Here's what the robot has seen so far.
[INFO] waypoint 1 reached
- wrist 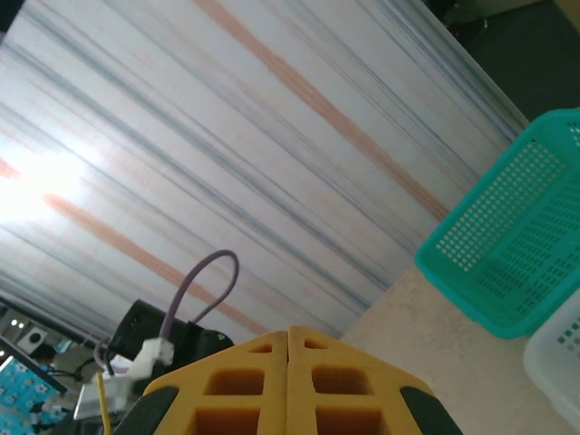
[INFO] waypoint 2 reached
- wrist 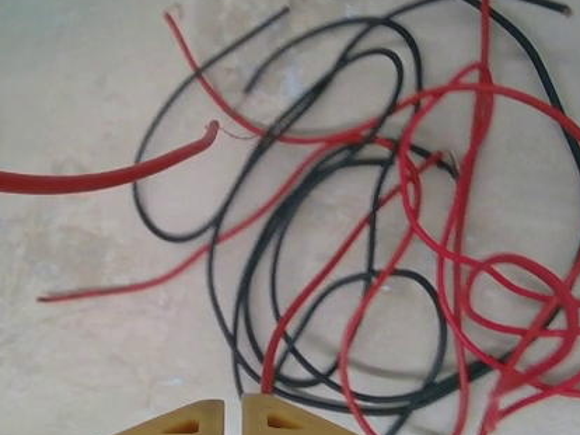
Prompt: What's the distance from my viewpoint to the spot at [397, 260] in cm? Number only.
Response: 23

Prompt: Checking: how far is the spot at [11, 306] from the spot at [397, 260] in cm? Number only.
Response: 25

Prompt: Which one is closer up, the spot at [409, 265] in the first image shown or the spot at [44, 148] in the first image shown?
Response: spot at [44, 148] in the first image shown

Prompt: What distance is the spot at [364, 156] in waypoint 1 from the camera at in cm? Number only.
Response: 80

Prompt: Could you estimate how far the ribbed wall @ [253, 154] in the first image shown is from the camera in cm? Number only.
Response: 78

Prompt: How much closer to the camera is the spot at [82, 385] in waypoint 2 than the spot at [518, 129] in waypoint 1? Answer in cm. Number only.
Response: 47

